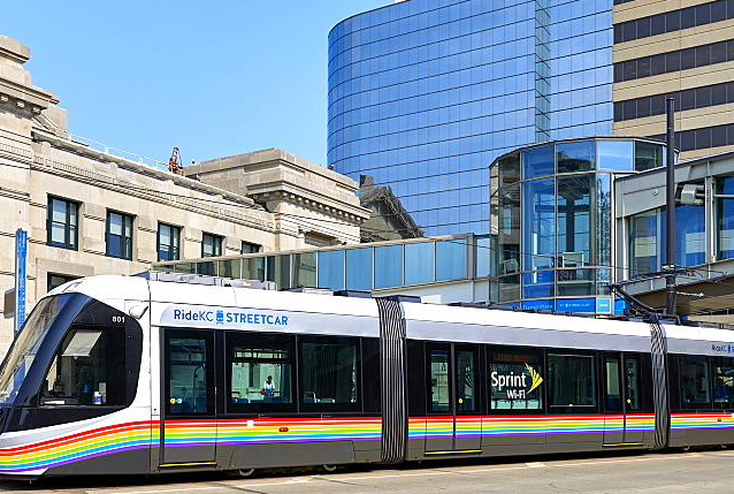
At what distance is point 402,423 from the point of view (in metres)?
18.9

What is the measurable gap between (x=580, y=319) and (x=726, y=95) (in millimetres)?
62661

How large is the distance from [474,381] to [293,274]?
82.5 ft

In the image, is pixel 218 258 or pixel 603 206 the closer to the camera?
pixel 603 206

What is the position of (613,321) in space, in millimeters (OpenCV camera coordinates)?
(5534, 1668, 23593)

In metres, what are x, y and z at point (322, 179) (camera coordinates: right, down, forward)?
(-2.42, -3.70, 55.81)

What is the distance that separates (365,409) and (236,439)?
2765 millimetres

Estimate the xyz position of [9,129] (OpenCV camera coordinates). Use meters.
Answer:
(-13.74, -4.50, 38.59)

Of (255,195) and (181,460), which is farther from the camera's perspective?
(255,195)

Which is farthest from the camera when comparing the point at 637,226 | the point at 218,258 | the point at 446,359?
the point at 218,258

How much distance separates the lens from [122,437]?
15.2m

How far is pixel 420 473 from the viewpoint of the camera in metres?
18.6

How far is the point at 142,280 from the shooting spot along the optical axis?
16.1m

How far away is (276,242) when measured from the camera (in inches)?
2067

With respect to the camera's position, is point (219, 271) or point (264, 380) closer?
point (264, 380)

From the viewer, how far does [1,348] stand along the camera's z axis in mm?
36945

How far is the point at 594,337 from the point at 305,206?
3282 centimetres

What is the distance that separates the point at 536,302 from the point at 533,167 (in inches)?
207

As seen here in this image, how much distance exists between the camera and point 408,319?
19.4 metres

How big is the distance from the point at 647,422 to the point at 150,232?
27.7m

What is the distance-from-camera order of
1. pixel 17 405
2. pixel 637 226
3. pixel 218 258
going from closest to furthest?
pixel 17 405 → pixel 637 226 → pixel 218 258

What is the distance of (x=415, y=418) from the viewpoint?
752 inches

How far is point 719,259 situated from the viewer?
31.4 meters
